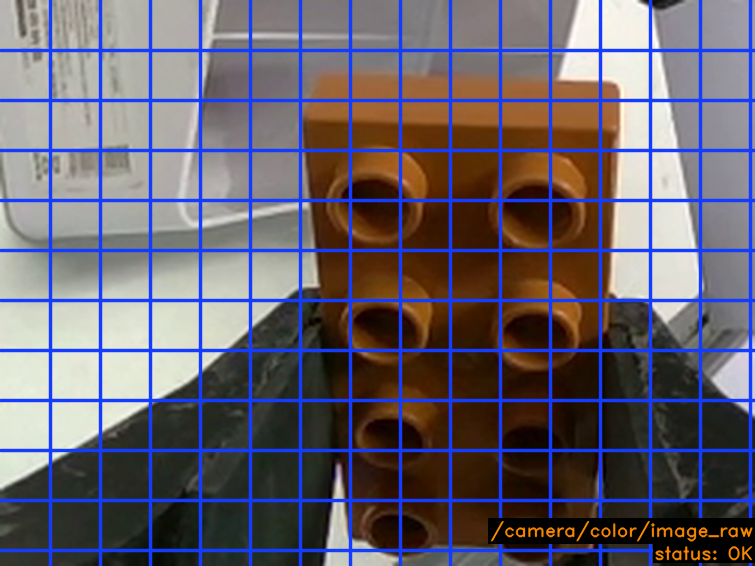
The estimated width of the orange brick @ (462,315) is 31 millimetres.
